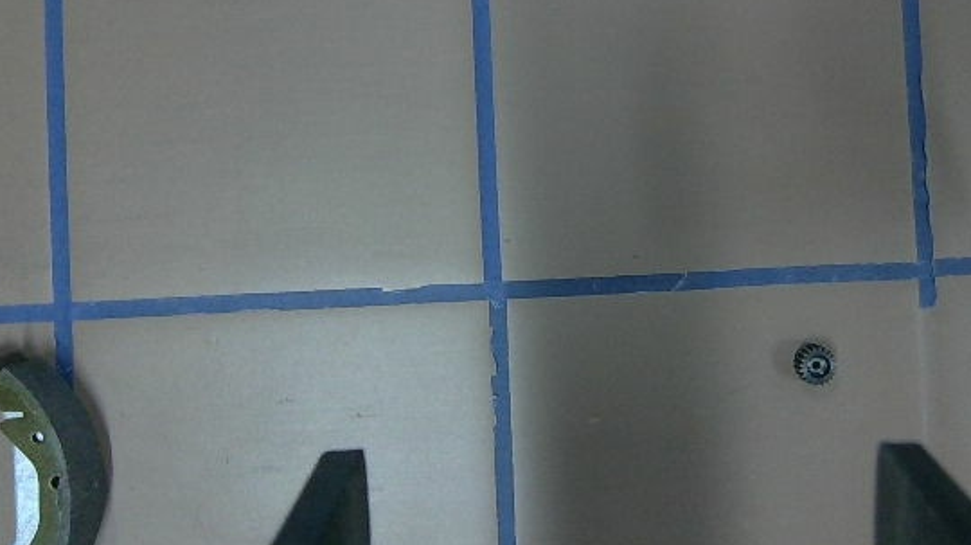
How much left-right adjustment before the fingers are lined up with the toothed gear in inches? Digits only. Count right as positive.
+5.1
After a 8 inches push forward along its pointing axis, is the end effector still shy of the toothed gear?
yes
